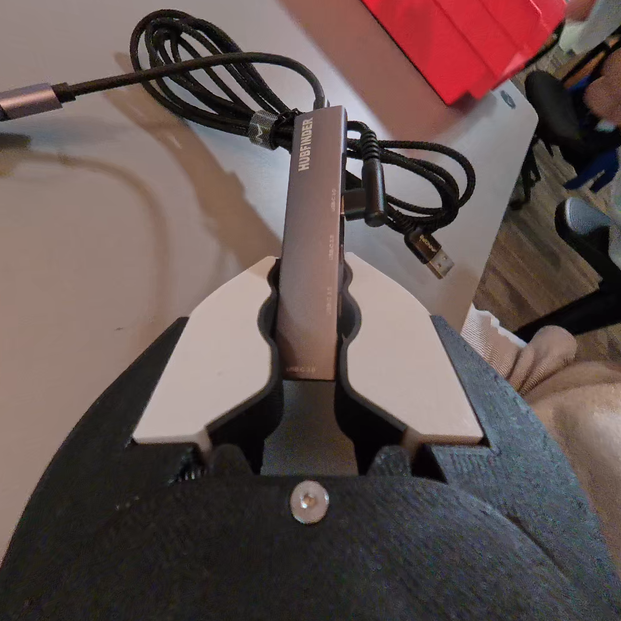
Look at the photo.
<question>How far is the spot at (188, 54) from me, looking through this camera? A rough figure will do.</question>
<answer>18 cm</answer>
<question>Tell me the distance from the camera to the grey connector at (20, 102). A rough figure will do.</question>
<answer>12 cm</answer>
<question>Determine the distance from the grey USB hub at (315, 217) to the tan table at (58, 274). A rough figure will do.</question>
<answer>10 cm</answer>
<question>Next, the distance between the grey connector at (20, 102) and the spot at (365, 411). A rough figure will do.</question>
<answer>17 cm</answer>
<question>From the camera's point of view, is the tan table at (58, 274) or the spot at (504, 29) farther away?</question>
<answer>the spot at (504, 29)</answer>
<question>Which is closer to where the photo was taken from, the spot at (350, 258) or the spot at (365, 411)?</question>
<answer>the spot at (365, 411)</answer>
